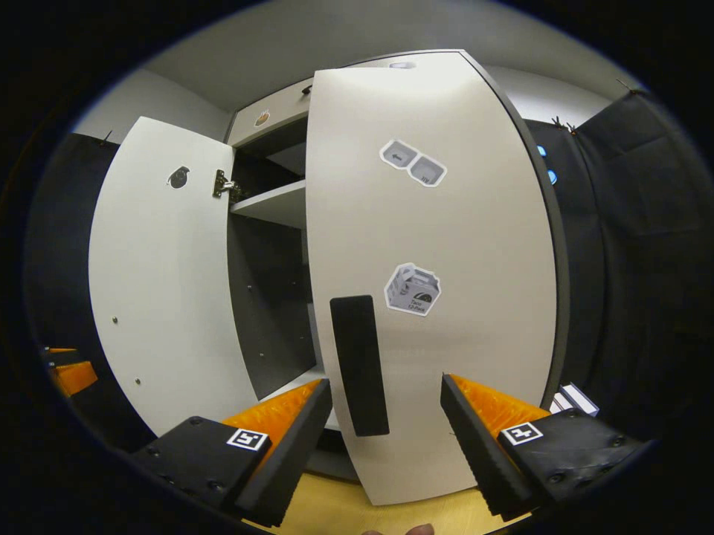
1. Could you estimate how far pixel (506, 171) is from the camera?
Around 20.2 cm.
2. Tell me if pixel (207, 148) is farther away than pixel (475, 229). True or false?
True
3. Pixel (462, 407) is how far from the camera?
About 9.1 cm.
